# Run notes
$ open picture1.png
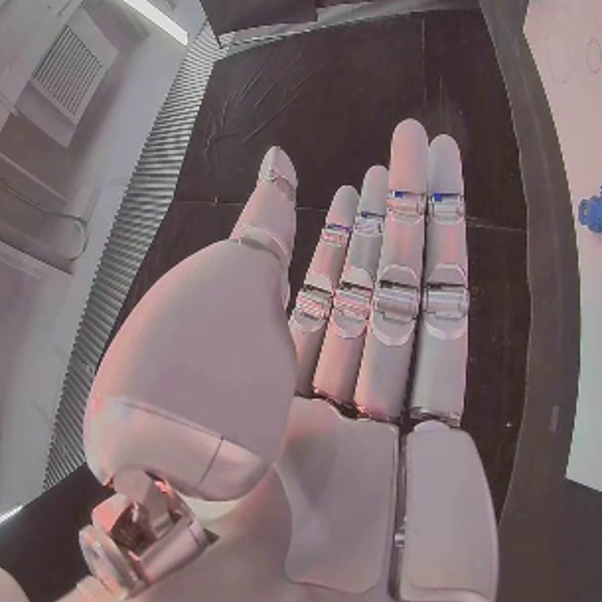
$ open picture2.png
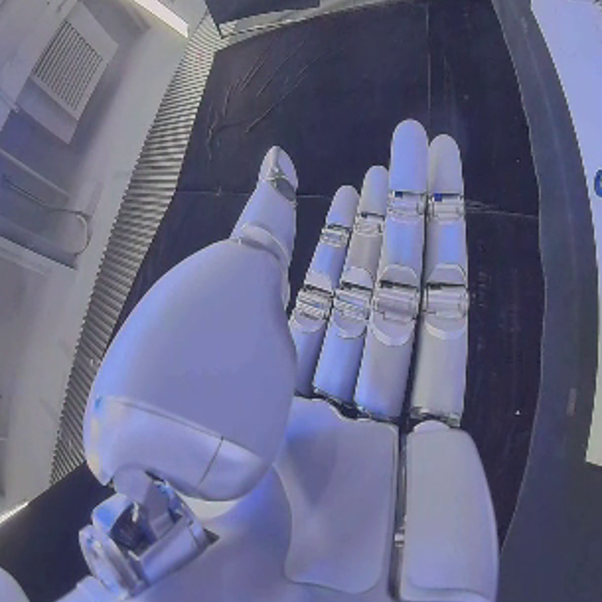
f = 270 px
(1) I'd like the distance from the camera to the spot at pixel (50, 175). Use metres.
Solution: Approx. 1.240 m
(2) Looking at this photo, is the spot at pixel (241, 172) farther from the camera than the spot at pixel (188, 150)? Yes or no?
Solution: No
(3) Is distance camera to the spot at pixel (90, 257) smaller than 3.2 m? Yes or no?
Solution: Yes
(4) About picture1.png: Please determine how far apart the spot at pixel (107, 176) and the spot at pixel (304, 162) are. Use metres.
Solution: Approx. 1.442 m
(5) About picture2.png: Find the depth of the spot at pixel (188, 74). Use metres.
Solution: Approx. 1.326 m
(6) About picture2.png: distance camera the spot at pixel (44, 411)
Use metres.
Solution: Approx. 1.110 m
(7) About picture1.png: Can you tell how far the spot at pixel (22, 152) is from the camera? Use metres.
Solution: Approx. 1.037 m
